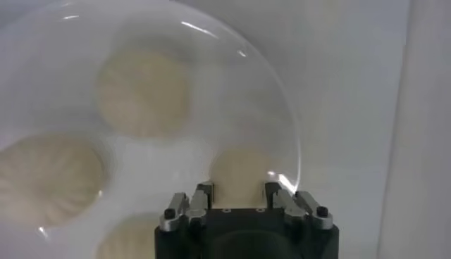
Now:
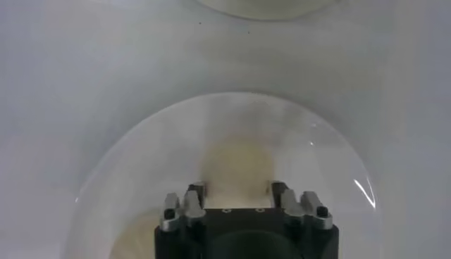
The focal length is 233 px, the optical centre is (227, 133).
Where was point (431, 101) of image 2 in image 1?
[353, 16]
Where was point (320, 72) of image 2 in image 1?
out of view
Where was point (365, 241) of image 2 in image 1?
[288, 156]
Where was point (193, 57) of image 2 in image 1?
out of view
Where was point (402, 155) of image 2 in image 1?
[326, 72]
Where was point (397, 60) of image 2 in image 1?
out of view
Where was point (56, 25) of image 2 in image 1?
out of view
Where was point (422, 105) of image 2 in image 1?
[344, 19]
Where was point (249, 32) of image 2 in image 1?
out of view
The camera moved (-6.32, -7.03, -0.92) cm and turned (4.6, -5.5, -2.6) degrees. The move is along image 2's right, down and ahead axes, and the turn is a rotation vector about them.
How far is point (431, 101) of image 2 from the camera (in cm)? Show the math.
In image 1: (353, 16)
Lens distortion: small
With the camera's turn undone = (353, 16) rotated by (-4.6, 5.5, 2.6) degrees = (383, 39)
Shift in y = 39 - 101 = -62 px
Pixels from centre = 39 - 133 = -94 px
Depth = (focal length * move down - pixels from centre * move ahead) / shift = (233 * (-7.03) - (-94) * (-0.92)) / (-62) = (-1637.99 - 86.48) / (-62) = -1724.47 / (-62) = 27.8 cm
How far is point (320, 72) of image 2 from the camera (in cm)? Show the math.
In image 1: out of view, so can't triangulate
Depth by eye ≈ 25.2 cm
